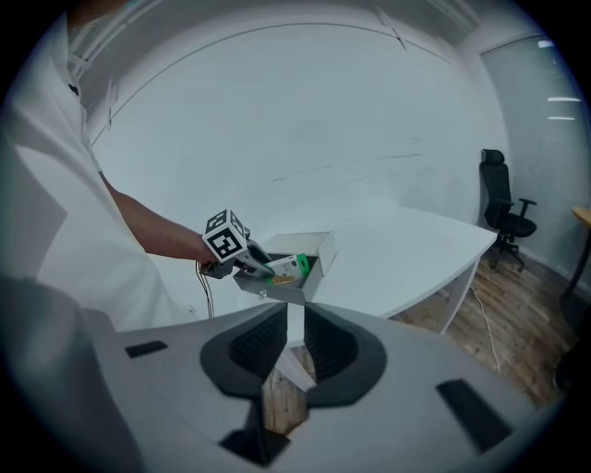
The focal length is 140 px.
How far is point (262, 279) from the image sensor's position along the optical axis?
32.5 centimetres

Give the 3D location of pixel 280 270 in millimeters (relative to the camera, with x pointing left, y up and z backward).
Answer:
(39, -84, -325)

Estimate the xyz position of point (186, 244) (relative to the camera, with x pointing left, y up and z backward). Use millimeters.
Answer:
(226, -19, -242)

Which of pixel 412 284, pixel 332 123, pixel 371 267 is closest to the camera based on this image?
pixel 412 284

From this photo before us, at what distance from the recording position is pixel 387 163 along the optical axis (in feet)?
2.12

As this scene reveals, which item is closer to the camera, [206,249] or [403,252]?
[206,249]

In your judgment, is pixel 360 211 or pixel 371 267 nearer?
pixel 371 267

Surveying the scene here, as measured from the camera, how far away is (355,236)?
504mm

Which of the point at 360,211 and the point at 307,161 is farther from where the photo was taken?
the point at 360,211

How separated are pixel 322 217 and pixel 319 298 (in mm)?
498

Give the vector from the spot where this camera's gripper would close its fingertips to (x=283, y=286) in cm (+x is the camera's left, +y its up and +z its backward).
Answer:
(2.0, -4.9, -15.8)

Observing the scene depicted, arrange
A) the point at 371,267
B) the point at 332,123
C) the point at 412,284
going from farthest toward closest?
the point at 332,123
the point at 371,267
the point at 412,284

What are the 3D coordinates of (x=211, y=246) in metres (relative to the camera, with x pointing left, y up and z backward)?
(0.159, -0.021, -0.236)

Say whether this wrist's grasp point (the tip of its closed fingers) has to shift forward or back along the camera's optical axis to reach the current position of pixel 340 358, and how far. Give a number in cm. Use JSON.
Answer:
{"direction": "back", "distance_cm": 4.2}

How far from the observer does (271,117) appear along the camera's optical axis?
0.56 metres

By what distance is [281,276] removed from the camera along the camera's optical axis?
33.1 centimetres

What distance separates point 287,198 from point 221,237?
1.592ft

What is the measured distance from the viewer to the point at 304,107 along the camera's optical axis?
1.799ft

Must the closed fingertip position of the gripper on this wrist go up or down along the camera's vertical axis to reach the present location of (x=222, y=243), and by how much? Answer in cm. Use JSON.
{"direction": "up", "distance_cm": 3.7}

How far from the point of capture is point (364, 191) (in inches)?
26.94

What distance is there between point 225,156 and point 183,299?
100.3 cm

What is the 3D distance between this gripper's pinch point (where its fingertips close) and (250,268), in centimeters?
21.6

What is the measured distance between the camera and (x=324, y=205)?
69.5 centimetres

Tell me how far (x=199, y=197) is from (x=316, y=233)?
632mm

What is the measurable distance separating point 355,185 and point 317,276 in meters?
0.57

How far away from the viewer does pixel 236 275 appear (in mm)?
347

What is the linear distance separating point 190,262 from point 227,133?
758 mm
